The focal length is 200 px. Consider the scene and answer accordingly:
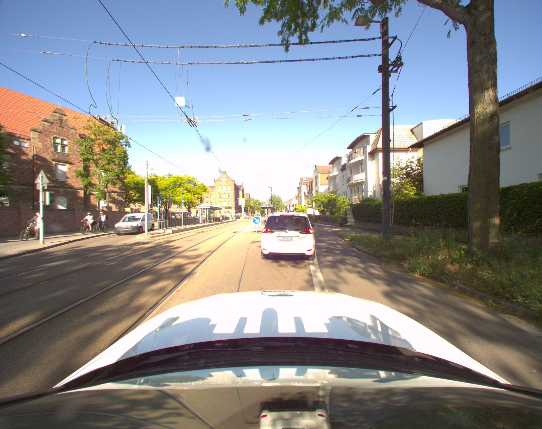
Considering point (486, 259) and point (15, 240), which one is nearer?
point (486, 259)

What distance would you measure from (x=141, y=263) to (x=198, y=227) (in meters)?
18.2

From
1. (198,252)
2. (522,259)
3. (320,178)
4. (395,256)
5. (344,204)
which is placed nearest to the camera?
(522,259)

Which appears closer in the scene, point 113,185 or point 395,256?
point 395,256

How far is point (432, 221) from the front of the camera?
395 inches

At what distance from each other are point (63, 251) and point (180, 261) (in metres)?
6.98

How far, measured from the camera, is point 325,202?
29.6 metres

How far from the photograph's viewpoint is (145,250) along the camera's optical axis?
9334mm

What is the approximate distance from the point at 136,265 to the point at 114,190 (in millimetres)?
40005

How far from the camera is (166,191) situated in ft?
176

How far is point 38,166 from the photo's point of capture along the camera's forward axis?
2864 centimetres

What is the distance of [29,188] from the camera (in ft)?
92.9

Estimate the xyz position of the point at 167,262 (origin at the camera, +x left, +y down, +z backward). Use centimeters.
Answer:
(359, 162, -679)

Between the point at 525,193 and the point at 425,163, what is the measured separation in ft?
39.2

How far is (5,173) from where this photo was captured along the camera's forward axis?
16578 millimetres

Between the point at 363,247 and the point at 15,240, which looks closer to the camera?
the point at 363,247

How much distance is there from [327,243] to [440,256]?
579 centimetres

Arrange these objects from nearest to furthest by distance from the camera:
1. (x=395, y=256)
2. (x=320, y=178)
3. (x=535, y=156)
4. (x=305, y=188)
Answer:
(x=395, y=256) → (x=535, y=156) → (x=320, y=178) → (x=305, y=188)

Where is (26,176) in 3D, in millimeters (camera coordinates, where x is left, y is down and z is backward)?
(34334, -5081, -28075)

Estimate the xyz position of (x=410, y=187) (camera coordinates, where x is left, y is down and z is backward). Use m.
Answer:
(-11.12, -2.08, -16.57)

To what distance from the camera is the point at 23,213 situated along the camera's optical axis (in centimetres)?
1528

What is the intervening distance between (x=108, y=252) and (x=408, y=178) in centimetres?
2143

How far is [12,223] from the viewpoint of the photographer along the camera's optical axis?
47.9 feet
